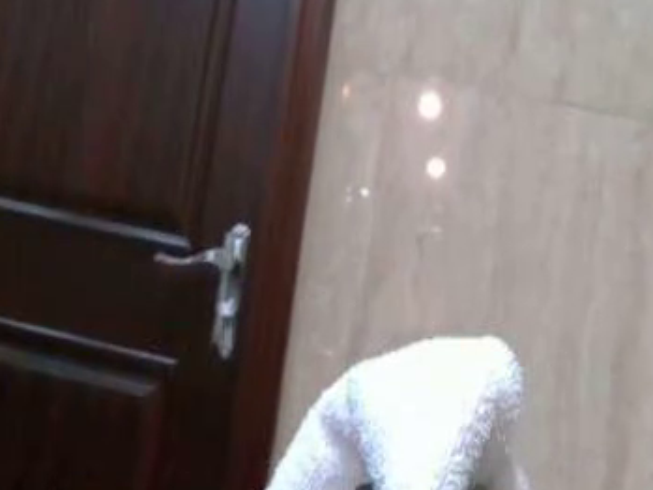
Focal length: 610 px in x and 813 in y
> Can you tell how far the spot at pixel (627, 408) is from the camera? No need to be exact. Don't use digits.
seventy centimetres
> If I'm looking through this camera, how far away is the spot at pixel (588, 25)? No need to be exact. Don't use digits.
seventy-eight centimetres
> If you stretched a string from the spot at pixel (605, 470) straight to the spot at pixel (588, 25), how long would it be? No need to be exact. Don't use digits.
forty-three centimetres
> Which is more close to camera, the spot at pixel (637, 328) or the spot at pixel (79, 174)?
the spot at pixel (637, 328)
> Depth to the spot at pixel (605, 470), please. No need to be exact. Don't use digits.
seventy centimetres
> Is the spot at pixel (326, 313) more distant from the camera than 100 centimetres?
no
